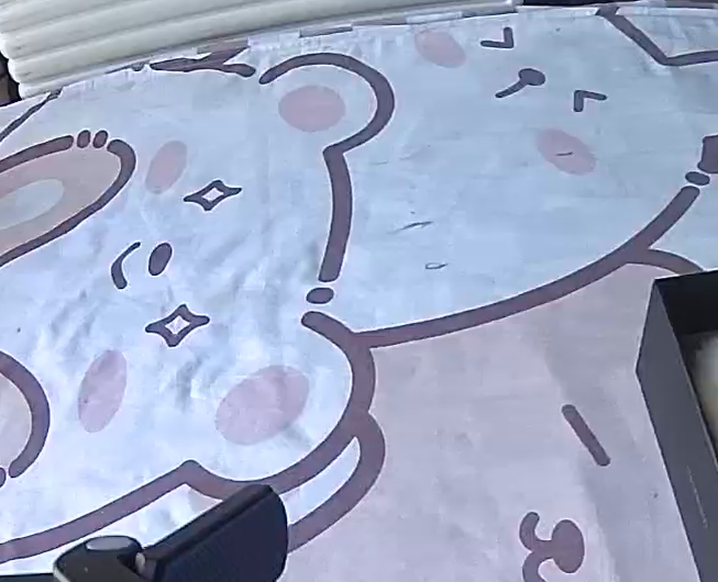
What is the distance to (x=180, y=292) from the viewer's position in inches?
18.15

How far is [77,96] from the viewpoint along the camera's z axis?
0.597 m

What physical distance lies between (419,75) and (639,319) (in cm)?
24.0

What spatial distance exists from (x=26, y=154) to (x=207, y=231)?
0.619ft

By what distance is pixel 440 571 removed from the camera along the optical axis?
1.098 ft

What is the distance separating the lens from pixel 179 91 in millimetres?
574

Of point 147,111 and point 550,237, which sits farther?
point 147,111

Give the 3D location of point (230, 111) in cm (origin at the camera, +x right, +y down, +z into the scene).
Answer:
(-9.1, -12.1, 55.2)

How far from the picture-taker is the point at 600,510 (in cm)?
33.9

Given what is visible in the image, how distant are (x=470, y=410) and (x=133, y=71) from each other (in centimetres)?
38.3

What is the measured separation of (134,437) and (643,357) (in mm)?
253

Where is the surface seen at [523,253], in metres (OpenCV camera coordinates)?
(0.089, -0.021, 0.439)

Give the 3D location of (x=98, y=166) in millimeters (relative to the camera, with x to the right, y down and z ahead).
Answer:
(-182, -84, 544)

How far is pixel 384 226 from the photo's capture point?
1.532ft

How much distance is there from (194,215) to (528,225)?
0.202 meters

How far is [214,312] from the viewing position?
448 mm

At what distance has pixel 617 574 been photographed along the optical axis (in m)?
0.318

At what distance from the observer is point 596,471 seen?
13.82 inches

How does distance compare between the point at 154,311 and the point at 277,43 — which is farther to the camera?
the point at 277,43

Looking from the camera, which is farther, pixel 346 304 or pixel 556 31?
pixel 556 31

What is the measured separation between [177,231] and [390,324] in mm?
155
